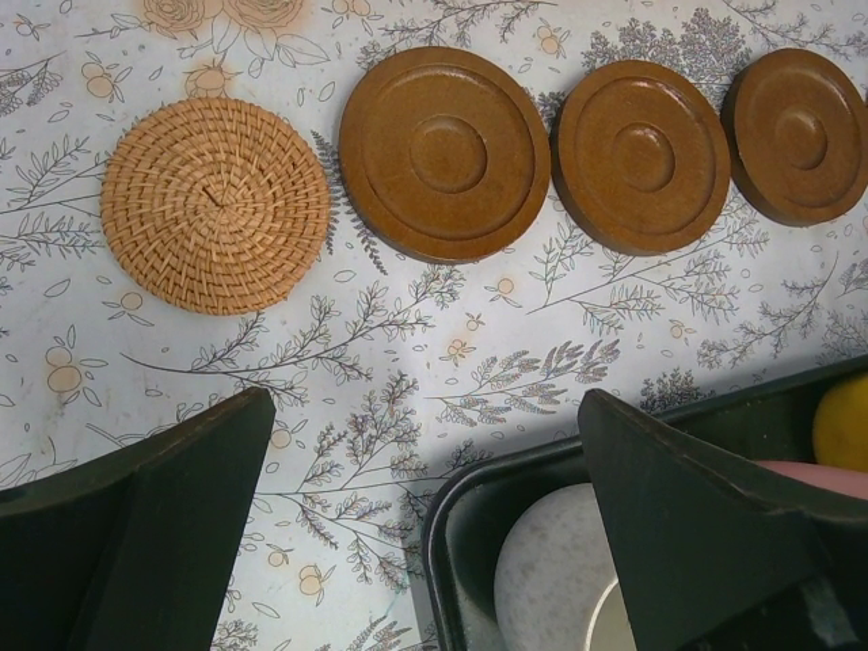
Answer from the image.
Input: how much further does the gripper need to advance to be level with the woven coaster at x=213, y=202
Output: 0.115 m
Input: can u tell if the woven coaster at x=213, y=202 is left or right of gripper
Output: left
